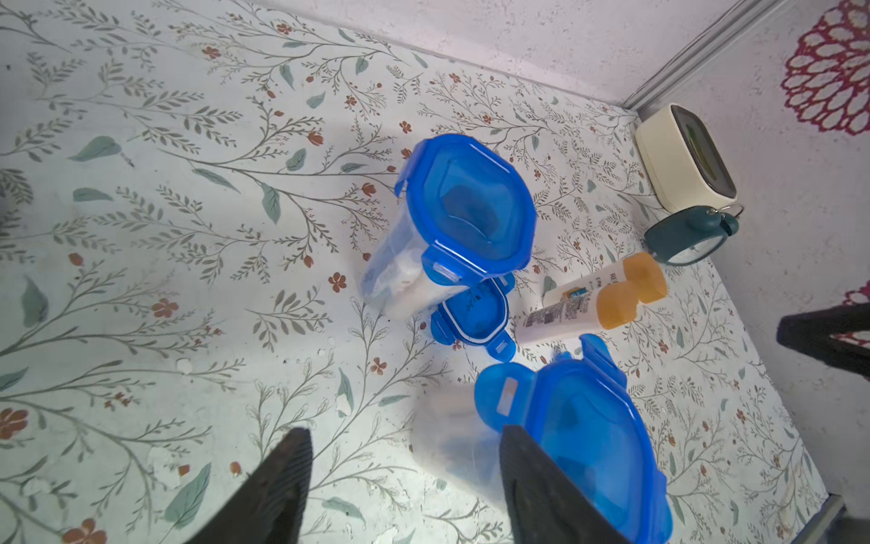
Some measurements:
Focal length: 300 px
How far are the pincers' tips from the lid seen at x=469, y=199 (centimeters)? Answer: 13.7 cm
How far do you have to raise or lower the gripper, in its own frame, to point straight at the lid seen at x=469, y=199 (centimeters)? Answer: 3.9 cm up
